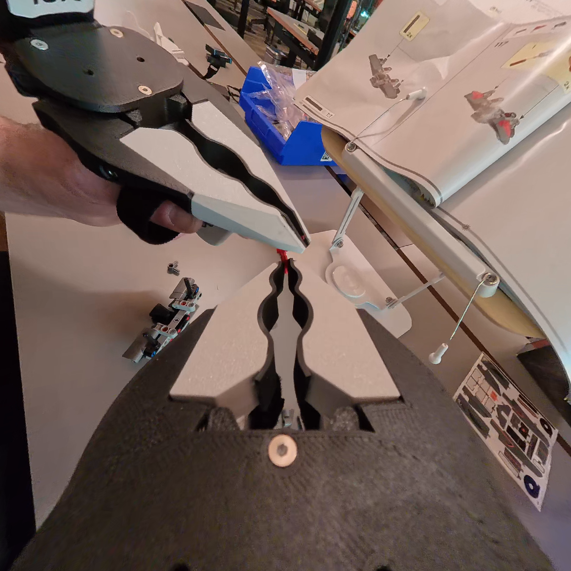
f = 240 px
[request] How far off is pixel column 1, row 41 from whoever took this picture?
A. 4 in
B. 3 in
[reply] A
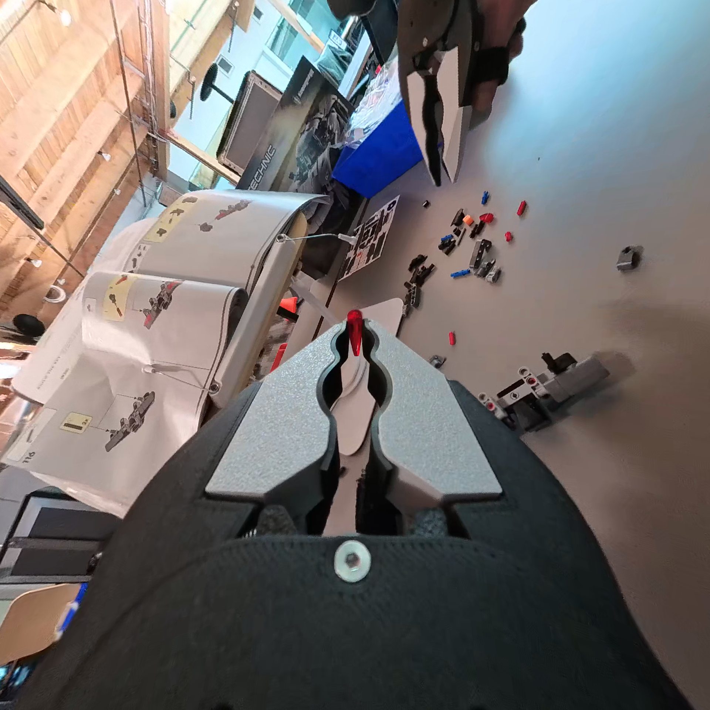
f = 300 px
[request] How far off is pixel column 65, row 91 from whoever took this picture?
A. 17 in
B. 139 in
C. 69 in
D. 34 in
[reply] B
